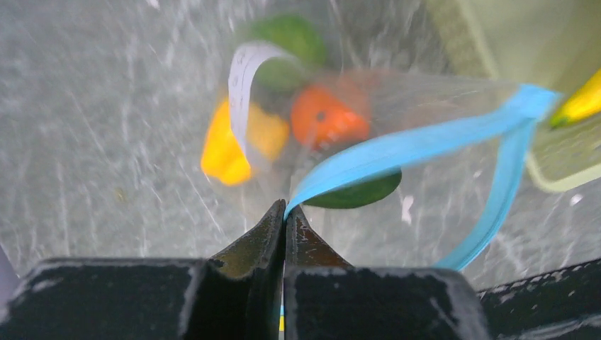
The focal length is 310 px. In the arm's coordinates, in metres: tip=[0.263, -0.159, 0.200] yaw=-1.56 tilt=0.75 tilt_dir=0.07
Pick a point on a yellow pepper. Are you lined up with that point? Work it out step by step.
Yellow pepper: at (224, 163)
Spot straight below the gripper: (304, 163)
Gap right in the picture ≈ -0.075 m
Gap up in the picture ≈ 0.004 m
Picture right, in the arm's axes = (cos(yaw), sin(yaw)) = (cos(-1.56), sin(-1.56)) = (0.011, -1.000)
Picture up, in the arm's axes = (-sin(yaw), cos(yaw)) = (1.000, 0.011)
Move = gap right × picture right + gap up × picture up = -0.075 × (0.011, -1.000) + 0.004 × (1.000, 0.011) = (0.003, 0.075) m
Target = tip + move = (0.263, -0.159) + (0.003, 0.075) = (0.266, -0.084) m
Length of the move = √(0.003² + 0.075²) = 0.075 m
Lined up (within 0.02 m)? 0.075 ≥ 0.02, so no
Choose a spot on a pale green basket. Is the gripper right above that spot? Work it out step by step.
Pale green basket: at (564, 156)
Spot straight below the gripper: (304, 163)
Gap right in the picture ≈ 0.238 m
Gap up in the picture ≈ 0.017 m
Picture right, in the arm's axes = (cos(yaw), sin(yaw)) = (cos(-1.56), sin(-1.56)) = (0.011, -1.000)
Picture up, in the arm's axes = (-sin(yaw), cos(yaw)) = (1.000, 0.011)
Move = gap right × picture right + gap up × picture up = 0.238 × (0.011, -1.000) + 0.017 × (1.000, 0.011) = (0.020, -0.238) m
Target = tip + move = (0.263, -0.159) + (0.020, -0.238) = (0.283, -0.397) m
Length of the move = √(0.020² + (-0.238)²) = 0.239 m
Lined up (within 0.02 m)? 0.239 ≥ 0.02, so no
